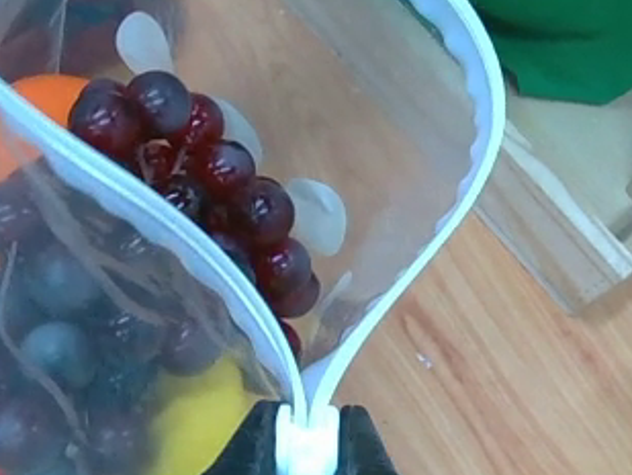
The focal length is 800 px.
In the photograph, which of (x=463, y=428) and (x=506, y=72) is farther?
(x=506, y=72)

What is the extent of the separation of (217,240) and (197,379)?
7.0 cm

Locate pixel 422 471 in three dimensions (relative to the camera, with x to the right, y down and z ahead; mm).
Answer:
(52, 115, 379)

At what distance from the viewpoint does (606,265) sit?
40.3 centimetres

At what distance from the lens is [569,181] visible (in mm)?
481

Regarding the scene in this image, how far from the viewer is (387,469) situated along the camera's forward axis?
0.349 feet

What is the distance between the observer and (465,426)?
396 mm

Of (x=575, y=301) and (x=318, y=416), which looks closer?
(x=318, y=416)

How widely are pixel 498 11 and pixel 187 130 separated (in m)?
0.291

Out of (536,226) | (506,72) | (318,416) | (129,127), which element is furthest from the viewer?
(506,72)

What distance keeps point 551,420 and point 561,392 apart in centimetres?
1.8

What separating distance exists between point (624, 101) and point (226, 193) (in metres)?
0.370

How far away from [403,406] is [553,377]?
0.091m

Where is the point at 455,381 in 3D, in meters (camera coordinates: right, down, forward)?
(0.072, 0.075, 0.406)

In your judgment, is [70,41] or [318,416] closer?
[318,416]

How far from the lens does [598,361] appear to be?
17.14 inches

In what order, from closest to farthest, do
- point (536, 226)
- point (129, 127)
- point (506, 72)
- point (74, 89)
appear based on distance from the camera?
point (129, 127)
point (74, 89)
point (536, 226)
point (506, 72)

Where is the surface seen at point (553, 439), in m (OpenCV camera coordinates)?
(0.125, 0.106, 0.406)

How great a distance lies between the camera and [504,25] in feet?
1.632

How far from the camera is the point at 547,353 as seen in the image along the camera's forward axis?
429 millimetres

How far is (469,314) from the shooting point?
42.6 centimetres

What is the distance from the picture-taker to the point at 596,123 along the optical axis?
508 mm

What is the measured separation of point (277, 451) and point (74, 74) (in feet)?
0.589
